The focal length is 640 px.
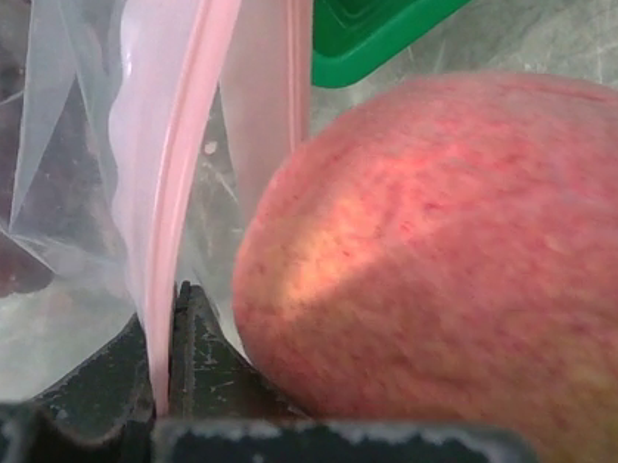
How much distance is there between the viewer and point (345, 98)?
0.993ft

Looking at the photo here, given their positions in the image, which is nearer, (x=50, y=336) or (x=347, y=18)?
(x=347, y=18)

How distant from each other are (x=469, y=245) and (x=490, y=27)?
232 millimetres

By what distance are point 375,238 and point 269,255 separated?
0.059 ft

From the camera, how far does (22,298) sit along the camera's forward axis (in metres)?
0.38

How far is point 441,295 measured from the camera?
0.245 feet

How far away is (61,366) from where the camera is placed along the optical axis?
400mm

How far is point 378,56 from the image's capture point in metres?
0.23

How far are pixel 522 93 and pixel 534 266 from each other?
2.6 centimetres

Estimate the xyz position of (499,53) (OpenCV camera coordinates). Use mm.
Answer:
(80, -76, 286)

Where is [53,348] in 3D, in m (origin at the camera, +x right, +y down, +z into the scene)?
(-0.166, 0.077, 0.396)

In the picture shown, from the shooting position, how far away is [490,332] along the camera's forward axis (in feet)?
0.24

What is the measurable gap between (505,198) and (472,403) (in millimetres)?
23

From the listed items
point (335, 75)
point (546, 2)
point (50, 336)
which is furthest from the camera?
point (50, 336)

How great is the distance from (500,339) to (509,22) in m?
0.24

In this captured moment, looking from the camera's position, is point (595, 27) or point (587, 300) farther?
point (595, 27)

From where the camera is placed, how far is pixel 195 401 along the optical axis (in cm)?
7.9

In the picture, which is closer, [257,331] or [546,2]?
[257,331]

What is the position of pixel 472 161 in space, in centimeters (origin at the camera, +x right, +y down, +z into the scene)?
(1.9, -0.8, 7.9)

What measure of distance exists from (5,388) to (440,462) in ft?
1.46

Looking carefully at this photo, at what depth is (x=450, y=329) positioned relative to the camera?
74mm

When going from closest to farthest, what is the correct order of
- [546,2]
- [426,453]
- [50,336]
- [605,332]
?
[426,453]
[605,332]
[546,2]
[50,336]

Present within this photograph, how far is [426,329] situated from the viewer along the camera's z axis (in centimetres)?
7.5
